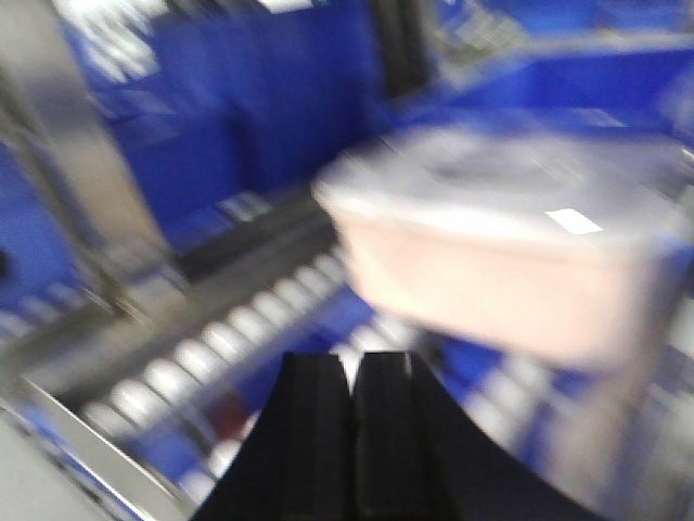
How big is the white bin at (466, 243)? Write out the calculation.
True size ≈ 27.6 cm
Edge pixels: (341, 237), (673, 255)
Size in the image = √((673 - 341)² + (255 - 237)²) = 332 px
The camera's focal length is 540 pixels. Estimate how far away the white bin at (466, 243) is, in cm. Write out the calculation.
Depth = focal length × true size / size in the image = 540 × 27.6 / 332 = 44.9 cm
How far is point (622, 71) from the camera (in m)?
0.845
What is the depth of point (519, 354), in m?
0.479
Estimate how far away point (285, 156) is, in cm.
91.0
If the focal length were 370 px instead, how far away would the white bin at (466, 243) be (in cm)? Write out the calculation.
Depth = focal length × true size / size in the image = 370 × 27.6 / 332 = 30.8 cm
